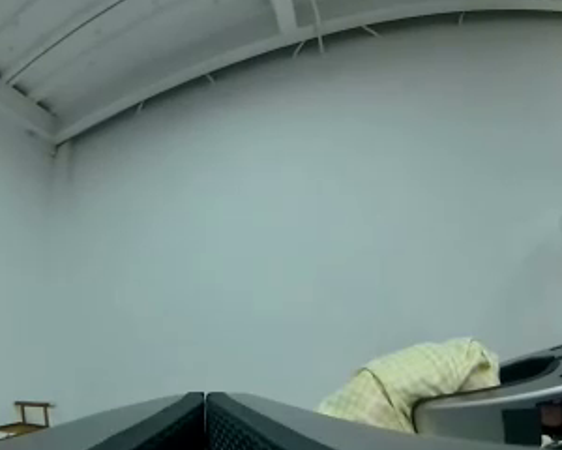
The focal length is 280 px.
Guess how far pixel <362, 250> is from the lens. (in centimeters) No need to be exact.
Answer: Approximately 134 cm.
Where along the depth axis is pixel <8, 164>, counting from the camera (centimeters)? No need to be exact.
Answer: Approximately 124 cm.
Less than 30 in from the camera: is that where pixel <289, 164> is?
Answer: No.
